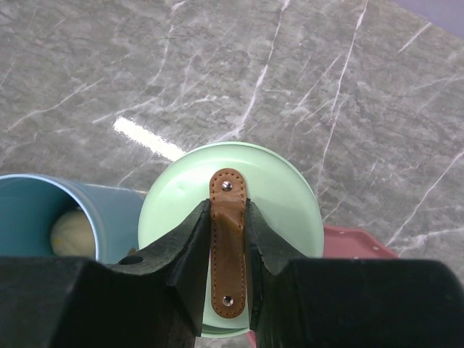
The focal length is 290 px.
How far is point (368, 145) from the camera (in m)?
0.36
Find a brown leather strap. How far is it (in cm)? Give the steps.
Location: (228, 188)
Opposite edges: (228, 169), (228, 317)
Size in the image = 317 - 169 = 148 px
Actual size: about 7.7 cm
Depth = focal length * actual size / size in the image = 290 * 7.7 / 148 = 15.1 cm
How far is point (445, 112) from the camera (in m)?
0.37
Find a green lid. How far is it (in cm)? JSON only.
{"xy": [279, 190], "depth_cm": 15.1}
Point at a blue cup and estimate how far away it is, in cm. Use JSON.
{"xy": [34, 199], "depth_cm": 24.0}
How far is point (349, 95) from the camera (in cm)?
36.6
